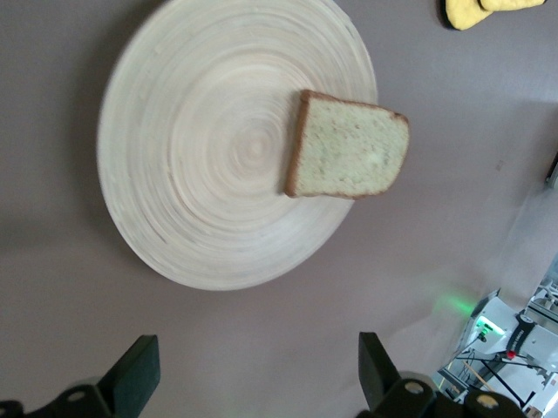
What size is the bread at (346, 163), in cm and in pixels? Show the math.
True size ≈ 10.8 cm
Endpoints: (340, 197), (357, 103)
Size in the image = sqrt((357 - 340)^2 + (197 - 103)^2) = 96 px
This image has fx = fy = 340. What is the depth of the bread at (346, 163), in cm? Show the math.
Distance from the camera = focal length * true size / size in the image = 340 * 10.8 / 96 = 38.3 cm
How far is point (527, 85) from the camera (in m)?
0.678
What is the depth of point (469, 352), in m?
1.180
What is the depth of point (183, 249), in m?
0.329
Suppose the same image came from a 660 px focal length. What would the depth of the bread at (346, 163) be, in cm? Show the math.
Distance from the camera = focal length * true size / size in the image = 660 * 10.8 / 96 = 74.3 cm
